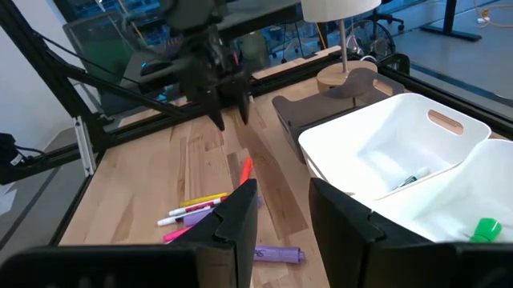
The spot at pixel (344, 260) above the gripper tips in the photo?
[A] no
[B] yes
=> [A]
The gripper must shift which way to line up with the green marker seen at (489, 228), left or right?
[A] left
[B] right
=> [B]
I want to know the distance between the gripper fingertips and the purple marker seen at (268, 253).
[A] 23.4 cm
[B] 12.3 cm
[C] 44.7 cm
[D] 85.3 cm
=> [A]
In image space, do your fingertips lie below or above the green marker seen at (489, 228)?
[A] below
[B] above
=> [B]
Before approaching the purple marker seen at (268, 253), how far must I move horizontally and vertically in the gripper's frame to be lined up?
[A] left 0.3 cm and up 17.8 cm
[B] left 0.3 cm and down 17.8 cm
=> [B]
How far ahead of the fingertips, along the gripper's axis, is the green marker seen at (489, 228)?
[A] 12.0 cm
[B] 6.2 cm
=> [A]
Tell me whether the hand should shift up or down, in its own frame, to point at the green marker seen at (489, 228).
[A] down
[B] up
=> [A]
